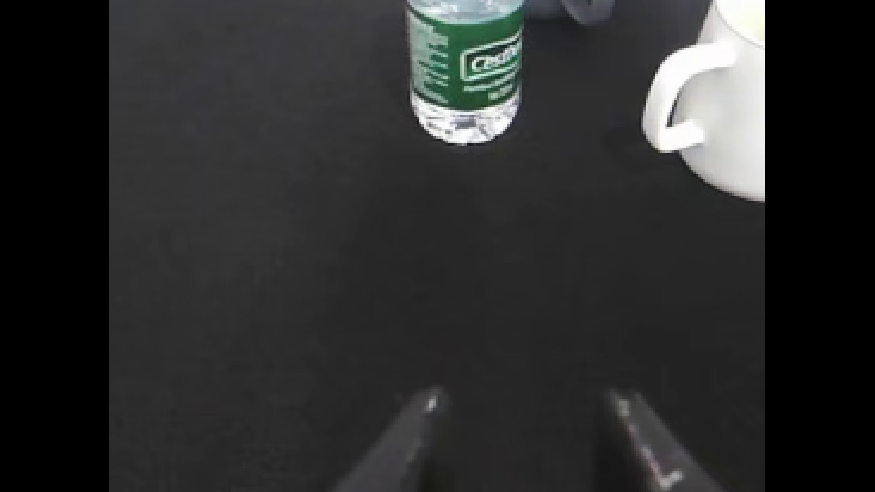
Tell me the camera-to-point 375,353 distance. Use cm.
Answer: 33.9
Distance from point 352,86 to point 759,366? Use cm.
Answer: 26.4
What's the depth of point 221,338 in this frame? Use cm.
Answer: 34.6
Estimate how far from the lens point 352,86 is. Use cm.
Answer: 45.9
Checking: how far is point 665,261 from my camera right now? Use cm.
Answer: 36.7
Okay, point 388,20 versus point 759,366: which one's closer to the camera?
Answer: point 759,366
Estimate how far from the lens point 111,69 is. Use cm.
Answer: 47.1
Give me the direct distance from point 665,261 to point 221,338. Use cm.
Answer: 19.9
